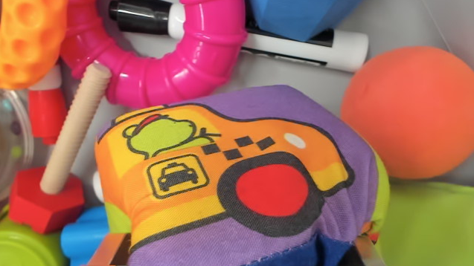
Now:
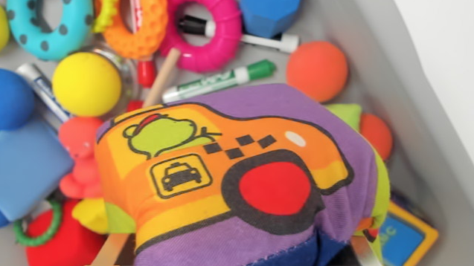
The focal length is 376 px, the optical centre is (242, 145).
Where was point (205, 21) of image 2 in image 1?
[168, 4]
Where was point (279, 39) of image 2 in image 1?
[328, 41]
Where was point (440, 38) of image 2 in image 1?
out of view
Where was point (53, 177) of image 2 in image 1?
out of view
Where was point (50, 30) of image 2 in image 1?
out of view
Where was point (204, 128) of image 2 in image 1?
moved
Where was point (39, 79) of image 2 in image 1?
out of view
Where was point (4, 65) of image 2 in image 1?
out of view
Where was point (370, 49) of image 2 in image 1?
out of view
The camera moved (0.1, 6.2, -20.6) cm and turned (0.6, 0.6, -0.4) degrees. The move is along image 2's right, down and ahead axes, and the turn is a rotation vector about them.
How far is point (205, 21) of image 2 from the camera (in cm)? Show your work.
Same point in image 1: (168, 4)
Lens distortion: small
With the camera's turn undone = (168, 4) rotated by (-0.6, -0.6, 0.4) degrees = (165, 8)
Parallax in x = 165 - 205 = -40 px
Pixels from centre = 165 - 242 = -77 px
Depth = (focal length × move right - pixels from centre × move ahead) / parallax = (376 × 0.1 - (-77) × (-20.6)) / (-40) = (37.6 - 1586.2) / (-40) = -1548.6 / (-40) = 38.7 cm
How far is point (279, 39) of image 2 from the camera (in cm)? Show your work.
Same point in image 1: (328, 41)
Lens distortion: small
With the camera's turn undone = (328, 41) rotated by (-0.6, -0.6, 0.4) degrees = (324, 46)
Parallax in x = 324 - 279 = 45 px
Pixels from centre = 324 - 242 = 82 px
Depth = (focal length × move right - pixels from centre × move ahead) / parallax = (376 × 0.1 - 82 × (-20.6)) / 45 = (37.6 - (-1689.2)) / 45 = 1726.8 / 45 = 38.4 cm
